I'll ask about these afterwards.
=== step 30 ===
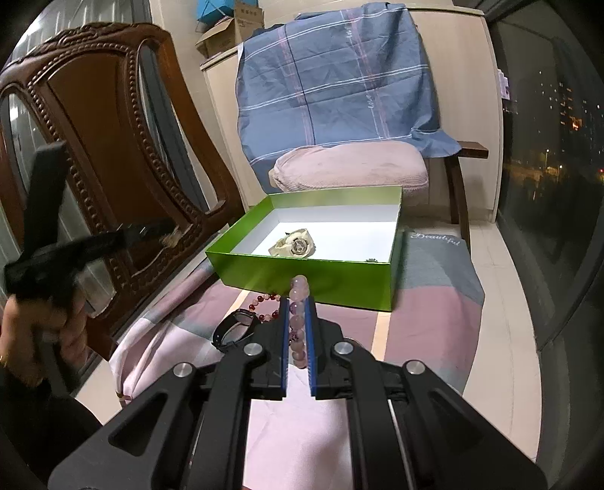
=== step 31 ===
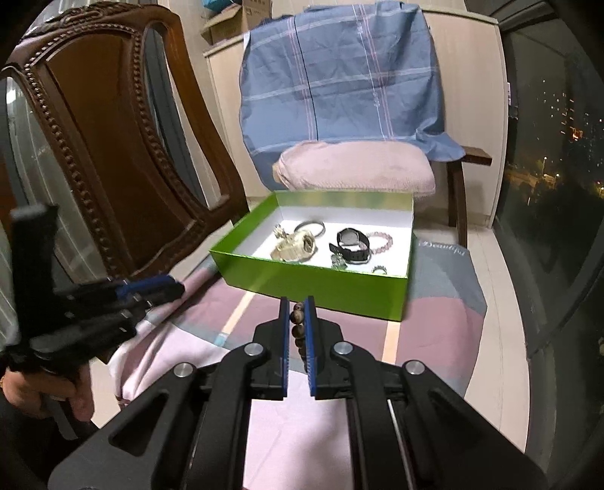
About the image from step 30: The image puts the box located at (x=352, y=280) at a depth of 244 mm.
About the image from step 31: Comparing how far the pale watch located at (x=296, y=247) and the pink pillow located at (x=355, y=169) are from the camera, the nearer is the pale watch.
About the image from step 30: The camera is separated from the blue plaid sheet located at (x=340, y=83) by 839 mm.
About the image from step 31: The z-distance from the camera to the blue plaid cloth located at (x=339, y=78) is 818 mm.
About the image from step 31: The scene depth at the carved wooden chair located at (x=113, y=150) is 232 mm.
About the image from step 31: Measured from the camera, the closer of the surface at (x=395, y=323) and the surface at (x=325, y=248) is the surface at (x=395, y=323).
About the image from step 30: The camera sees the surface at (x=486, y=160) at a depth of 781 mm.
